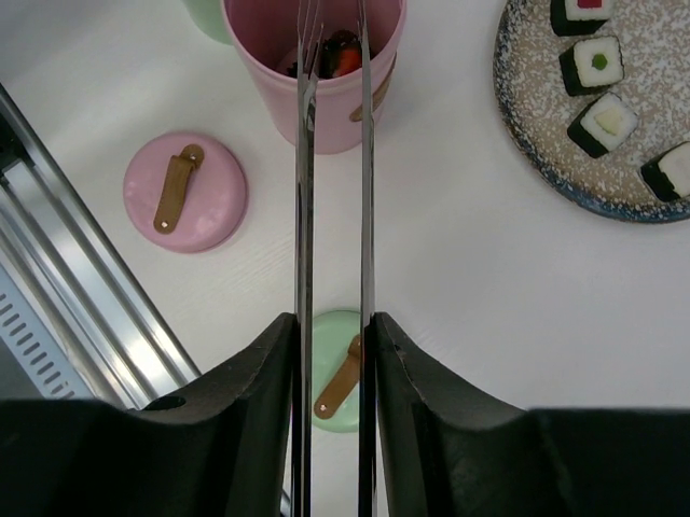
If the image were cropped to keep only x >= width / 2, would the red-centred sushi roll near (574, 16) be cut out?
no

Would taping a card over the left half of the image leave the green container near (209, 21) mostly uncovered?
no

